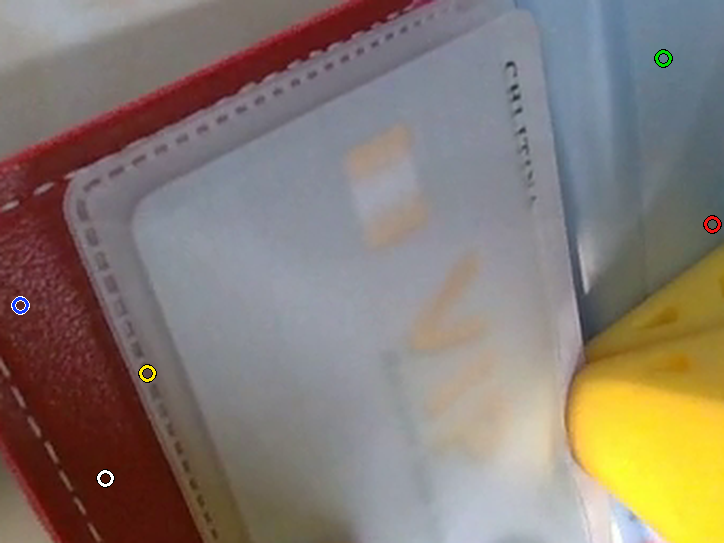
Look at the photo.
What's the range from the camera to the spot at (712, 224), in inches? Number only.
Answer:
5
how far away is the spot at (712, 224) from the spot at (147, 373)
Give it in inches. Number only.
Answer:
4
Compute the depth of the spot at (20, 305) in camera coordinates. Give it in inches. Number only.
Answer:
3
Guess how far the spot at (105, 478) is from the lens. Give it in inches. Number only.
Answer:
3
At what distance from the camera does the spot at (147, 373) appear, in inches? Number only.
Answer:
3
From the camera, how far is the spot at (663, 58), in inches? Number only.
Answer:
5
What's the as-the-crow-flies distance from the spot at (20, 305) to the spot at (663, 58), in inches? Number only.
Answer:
4
